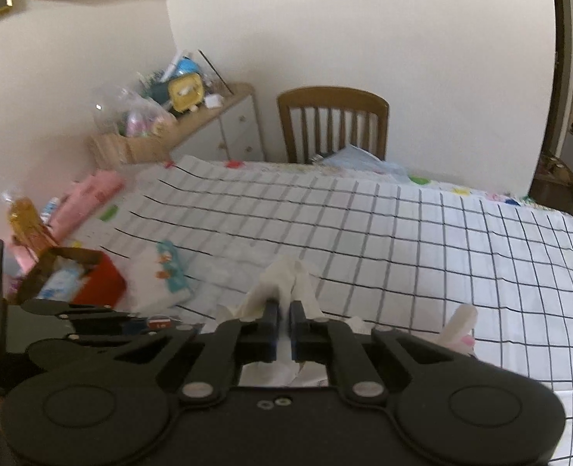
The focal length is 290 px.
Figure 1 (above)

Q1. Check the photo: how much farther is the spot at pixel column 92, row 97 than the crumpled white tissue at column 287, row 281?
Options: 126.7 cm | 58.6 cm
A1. 58.6 cm

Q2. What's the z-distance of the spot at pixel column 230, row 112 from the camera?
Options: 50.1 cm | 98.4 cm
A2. 98.4 cm

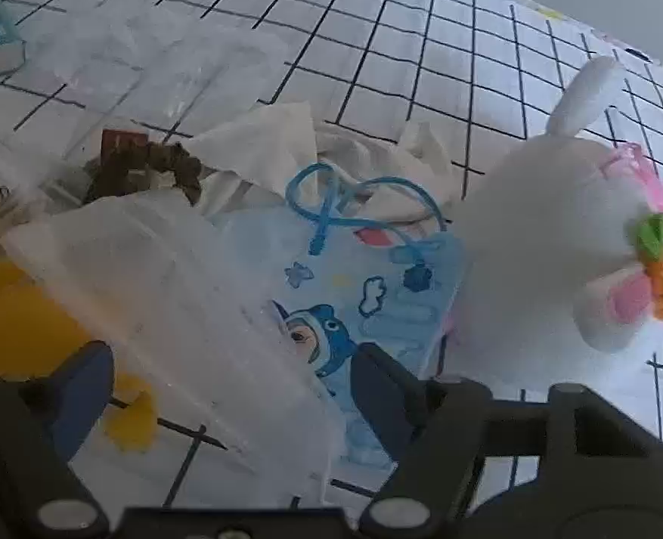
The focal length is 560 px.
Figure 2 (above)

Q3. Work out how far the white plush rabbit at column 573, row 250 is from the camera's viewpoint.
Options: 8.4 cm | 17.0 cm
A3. 17.0 cm

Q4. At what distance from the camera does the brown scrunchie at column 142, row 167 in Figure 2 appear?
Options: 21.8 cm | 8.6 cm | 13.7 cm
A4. 21.8 cm

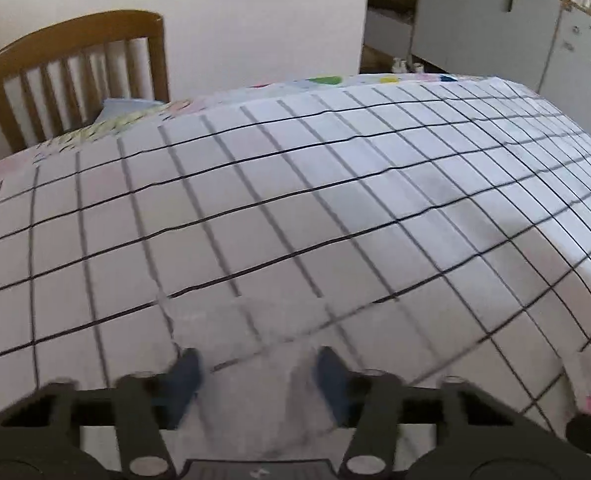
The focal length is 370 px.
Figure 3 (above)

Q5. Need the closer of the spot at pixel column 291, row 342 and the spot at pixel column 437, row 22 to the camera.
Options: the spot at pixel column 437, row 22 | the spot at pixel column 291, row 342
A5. the spot at pixel column 291, row 342

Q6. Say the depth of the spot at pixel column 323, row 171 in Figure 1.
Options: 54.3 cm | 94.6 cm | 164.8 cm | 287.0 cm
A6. 54.3 cm

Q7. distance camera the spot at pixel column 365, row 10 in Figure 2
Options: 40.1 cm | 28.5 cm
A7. 40.1 cm

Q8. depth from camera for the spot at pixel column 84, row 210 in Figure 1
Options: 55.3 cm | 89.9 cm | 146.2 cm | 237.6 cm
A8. 55.3 cm

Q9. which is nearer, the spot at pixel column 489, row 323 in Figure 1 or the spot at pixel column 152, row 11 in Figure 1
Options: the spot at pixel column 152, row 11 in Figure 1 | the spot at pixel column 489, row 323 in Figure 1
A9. the spot at pixel column 489, row 323 in Figure 1

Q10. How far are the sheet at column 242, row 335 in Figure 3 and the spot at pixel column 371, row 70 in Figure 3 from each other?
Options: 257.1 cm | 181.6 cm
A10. 257.1 cm

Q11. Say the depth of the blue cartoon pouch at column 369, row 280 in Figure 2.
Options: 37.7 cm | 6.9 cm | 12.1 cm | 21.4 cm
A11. 21.4 cm

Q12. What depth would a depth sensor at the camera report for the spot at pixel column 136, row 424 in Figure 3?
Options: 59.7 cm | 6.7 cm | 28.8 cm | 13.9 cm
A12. 6.7 cm

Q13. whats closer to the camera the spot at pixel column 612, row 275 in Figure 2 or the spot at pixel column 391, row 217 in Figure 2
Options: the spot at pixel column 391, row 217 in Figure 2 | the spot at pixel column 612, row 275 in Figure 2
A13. the spot at pixel column 612, row 275 in Figure 2

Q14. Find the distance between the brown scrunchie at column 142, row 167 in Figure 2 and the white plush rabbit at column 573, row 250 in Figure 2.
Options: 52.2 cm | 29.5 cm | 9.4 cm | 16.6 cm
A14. 16.6 cm

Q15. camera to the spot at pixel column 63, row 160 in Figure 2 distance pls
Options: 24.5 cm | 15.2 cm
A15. 24.5 cm

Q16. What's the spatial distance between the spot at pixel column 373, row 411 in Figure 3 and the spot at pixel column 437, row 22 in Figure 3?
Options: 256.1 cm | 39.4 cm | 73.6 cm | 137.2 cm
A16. 256.1 cm

